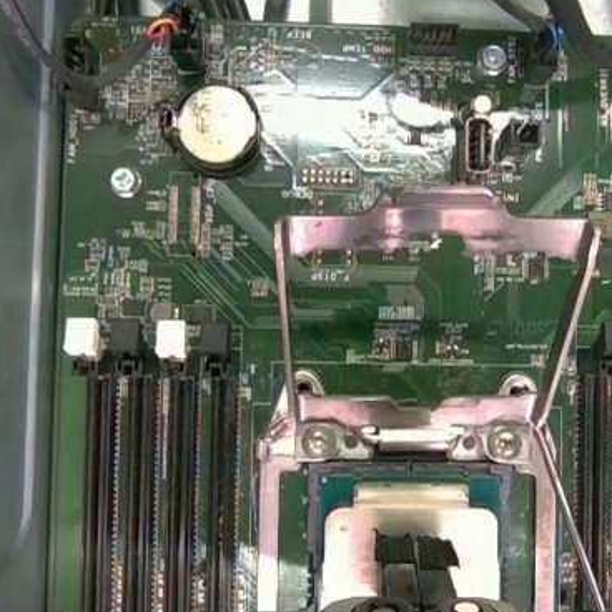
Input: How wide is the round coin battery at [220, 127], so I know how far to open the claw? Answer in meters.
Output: Approx. 0.024 m.
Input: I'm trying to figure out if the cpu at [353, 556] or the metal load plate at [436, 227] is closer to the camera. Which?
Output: The metal load plate.
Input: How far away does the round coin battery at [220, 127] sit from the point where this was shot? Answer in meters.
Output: Approx. 0.167 m.
